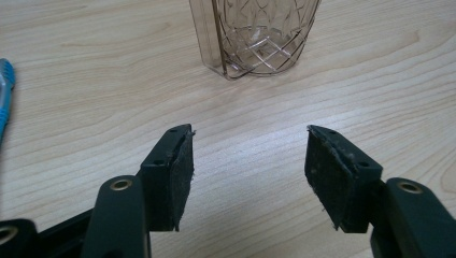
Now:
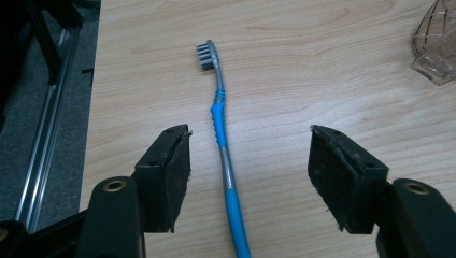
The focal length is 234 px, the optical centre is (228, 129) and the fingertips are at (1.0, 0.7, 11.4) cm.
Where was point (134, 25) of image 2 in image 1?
out of view
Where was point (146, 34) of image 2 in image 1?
out of view
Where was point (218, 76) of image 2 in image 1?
[2, 96]
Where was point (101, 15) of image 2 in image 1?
out of view
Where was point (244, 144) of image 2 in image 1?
[24, 168]
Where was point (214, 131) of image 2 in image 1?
out of view
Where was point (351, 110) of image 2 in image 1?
[154, 114]
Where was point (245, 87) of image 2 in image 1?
[42, 105]
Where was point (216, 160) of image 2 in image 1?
out of view
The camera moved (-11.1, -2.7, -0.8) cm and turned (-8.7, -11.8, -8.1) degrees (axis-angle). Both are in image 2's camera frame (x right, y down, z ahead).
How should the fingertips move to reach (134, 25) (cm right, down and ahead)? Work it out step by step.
Same point in image 1: out of view, so can't triangulate
Estimated depth ≈ 24.4 cm
Right of the camera = (x - centre x) * depth / focal length = (134 - 228) * 24.4 / 234 = -9.8 cm
Down from the camera = (y - centre y) * depth / focal length = (25 - 129) * 24.4 / 234 = -10.8 cm
Offset = (right, down, depth) - fingertips = (-9.8, -10.8, 24.4) - (1.0, 0.7, 11.4) = (-10.8, -11.5, 13.0) cm
Between the fingers? no
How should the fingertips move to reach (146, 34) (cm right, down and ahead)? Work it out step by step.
Same point in image 1: out of view, so can't triangulate
Estimated depth ≈ 23.6 cm
Right of the camera = (x - centre x) * depth / focal length = (146 - 228) * 23.6 / 234 = -8.3 cm
Down from the camera = (y - centre y) * depth / focal length = (34 - 129) * 23.6 / 234 = -9.6 cm
Offset = (right, down, depth) - fingertips = (-8.3, -9.6, 23.6) - (1.0, 0.7, 11.4) = (-9.3, -10.3, 12.2) cm
Between the fingers? no
